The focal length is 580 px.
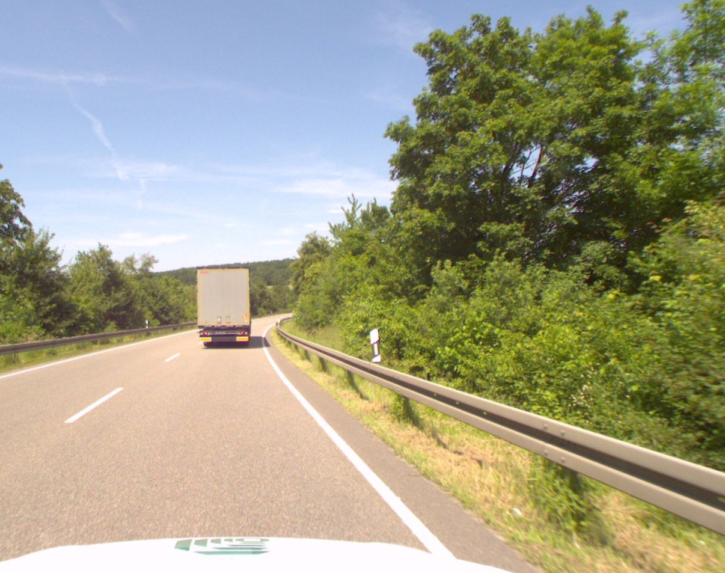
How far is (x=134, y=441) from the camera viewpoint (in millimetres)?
6646

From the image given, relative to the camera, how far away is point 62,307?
3041 cm

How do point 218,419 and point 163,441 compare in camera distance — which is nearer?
point 163,441

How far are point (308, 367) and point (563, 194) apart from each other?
28.8 feet

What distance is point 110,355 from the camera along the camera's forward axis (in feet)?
74.1

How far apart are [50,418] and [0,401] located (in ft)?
8.15

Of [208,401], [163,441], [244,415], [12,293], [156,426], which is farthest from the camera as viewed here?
[12,293]

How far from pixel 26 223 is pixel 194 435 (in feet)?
101

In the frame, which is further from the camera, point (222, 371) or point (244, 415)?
point (222, 371)

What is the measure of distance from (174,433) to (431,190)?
1206 cm

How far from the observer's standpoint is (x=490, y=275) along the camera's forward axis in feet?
51.3

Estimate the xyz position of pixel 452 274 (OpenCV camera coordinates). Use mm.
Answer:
(2048, -266, 15781)

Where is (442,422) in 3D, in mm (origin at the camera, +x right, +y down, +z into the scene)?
(1065, 1980, 9042)

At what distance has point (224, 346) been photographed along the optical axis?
2913 cm

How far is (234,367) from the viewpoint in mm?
17335

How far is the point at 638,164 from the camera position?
1683cm

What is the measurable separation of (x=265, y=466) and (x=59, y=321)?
2904cm

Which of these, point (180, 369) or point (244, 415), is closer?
point (244, 415)

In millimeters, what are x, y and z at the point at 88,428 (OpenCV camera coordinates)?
(-3751, 1930, 7287)

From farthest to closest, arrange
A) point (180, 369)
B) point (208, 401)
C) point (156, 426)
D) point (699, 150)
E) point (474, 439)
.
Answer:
point (180, 369) → point (699, 150) → point (208, 401) → point (474, 439) → point (156, 426)

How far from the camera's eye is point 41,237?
96.2 ft

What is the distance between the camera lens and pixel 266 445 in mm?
6768

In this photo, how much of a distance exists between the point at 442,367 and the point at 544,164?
6657 millimetres
